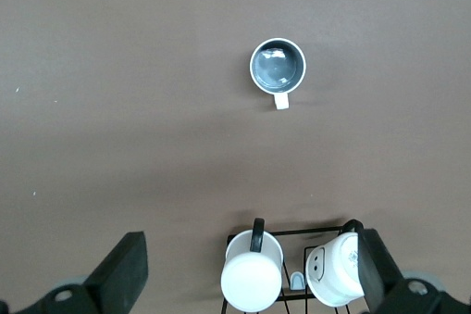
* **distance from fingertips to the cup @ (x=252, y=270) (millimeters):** 372
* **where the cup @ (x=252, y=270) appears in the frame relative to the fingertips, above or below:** below
